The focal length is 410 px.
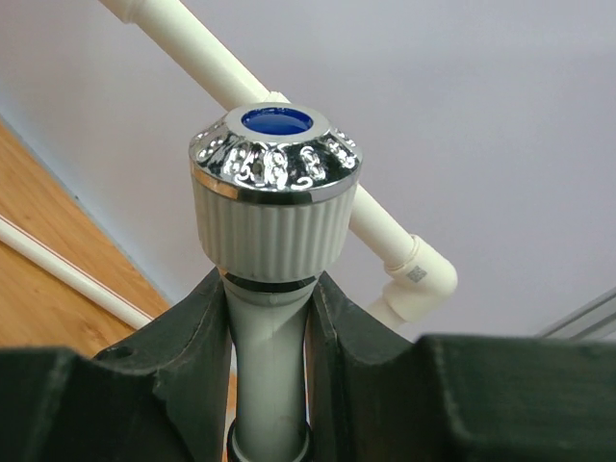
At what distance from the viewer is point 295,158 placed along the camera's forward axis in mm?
82

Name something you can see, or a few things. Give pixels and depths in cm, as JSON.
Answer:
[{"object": "white faucet", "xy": [276, 192], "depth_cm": 7.8}]

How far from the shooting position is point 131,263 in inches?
26.07

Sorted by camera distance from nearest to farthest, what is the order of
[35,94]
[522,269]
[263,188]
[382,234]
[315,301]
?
1. [263,188]
2. [315,301]
3. [382,234]
4. [522,269]
5. [35,94]

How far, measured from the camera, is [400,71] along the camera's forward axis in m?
0.543

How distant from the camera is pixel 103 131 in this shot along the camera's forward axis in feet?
2.061

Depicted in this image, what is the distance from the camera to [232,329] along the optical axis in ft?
0.371

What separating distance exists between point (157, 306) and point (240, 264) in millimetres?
593

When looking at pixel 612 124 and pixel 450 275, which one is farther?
pixel 612 124

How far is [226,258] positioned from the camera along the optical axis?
3.61 inches

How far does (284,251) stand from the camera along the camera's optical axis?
0.087 m

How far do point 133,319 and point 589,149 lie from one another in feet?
2.041

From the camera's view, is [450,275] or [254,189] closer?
[254,189]

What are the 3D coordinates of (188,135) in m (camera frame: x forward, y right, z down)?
(0.609, -0.182, -0.145)

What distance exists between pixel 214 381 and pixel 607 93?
0.597 m

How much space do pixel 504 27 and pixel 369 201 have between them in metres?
0.387

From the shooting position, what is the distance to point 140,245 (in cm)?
66.8

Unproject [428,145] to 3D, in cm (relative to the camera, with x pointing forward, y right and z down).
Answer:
(56.1, 15.7, -11.2)
